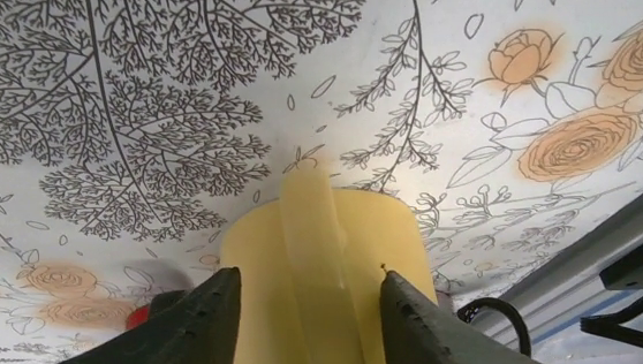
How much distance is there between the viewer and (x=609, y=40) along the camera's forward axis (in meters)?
0.130

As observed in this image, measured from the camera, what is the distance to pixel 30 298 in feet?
0.688

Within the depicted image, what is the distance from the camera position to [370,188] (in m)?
0.173

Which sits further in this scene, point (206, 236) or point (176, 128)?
point (206, 236)

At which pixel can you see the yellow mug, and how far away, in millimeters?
(333, 222), 133 millimeters

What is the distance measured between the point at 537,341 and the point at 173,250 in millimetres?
325

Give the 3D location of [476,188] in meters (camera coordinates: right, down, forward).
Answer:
(0.057, 0.003, 0.183)

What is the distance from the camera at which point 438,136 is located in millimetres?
154

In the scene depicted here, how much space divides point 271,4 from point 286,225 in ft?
0.184

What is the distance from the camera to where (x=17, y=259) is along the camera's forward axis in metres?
0.181

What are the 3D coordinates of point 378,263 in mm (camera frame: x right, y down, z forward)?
(18, 25, 153)

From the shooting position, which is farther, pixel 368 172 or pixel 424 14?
pixel 368 172

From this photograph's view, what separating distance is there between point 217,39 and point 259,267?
76 millimetres

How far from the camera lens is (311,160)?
0.156m

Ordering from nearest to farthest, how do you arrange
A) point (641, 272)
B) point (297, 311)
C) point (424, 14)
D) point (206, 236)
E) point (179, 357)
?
point (179, 357)
point (424, 14)
point (297, 311)
point (206, 236)
point (641, 272)

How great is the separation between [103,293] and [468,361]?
0.606 ft

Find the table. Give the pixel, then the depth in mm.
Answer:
(113,71), 116 mm

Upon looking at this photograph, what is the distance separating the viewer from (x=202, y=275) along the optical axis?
0.702 feet

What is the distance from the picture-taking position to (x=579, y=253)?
0.845 ft
